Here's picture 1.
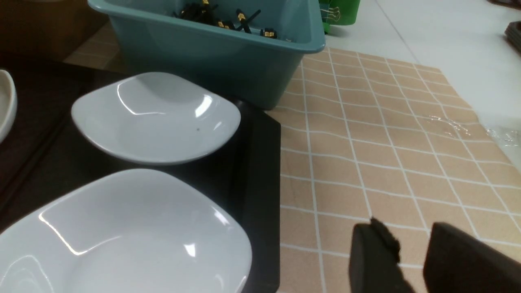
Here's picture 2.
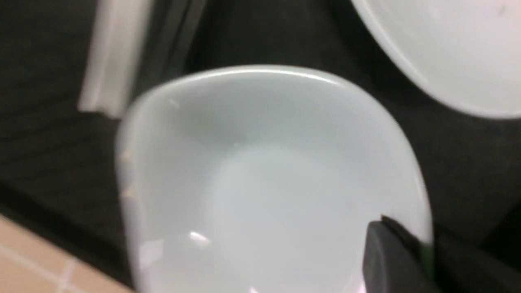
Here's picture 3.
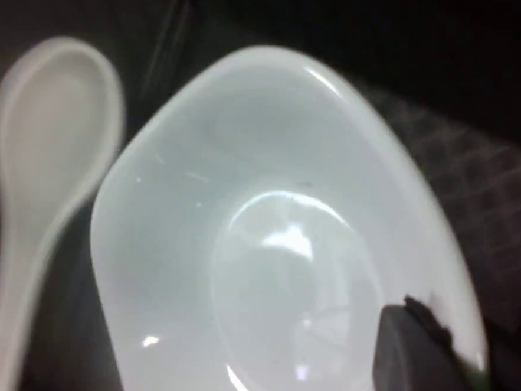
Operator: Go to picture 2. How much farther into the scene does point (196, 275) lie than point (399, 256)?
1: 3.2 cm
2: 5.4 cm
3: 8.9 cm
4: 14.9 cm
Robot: 2
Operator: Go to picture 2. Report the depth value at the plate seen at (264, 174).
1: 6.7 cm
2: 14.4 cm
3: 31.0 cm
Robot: 2
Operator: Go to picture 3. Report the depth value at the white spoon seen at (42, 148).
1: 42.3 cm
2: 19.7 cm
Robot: 2
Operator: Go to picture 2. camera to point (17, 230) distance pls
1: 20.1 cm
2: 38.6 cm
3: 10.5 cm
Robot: 1
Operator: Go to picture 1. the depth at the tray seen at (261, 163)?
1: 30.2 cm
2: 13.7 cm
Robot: 1
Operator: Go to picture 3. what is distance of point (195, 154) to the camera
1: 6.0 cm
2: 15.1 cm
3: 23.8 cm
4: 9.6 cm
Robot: 2
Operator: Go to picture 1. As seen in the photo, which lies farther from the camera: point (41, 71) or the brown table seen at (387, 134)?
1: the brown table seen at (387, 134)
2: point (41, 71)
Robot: 1
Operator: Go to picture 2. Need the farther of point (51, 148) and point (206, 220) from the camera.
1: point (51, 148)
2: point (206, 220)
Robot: 1
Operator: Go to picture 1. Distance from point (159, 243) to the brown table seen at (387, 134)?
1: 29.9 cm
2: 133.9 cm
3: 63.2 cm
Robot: 1
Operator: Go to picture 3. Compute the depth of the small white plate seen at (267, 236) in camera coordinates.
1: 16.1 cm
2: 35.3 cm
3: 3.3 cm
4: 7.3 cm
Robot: 1
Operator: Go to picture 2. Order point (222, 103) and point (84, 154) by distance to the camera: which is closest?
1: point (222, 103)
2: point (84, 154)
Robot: 1
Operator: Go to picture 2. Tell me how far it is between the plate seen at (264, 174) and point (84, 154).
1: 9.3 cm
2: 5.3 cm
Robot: 1
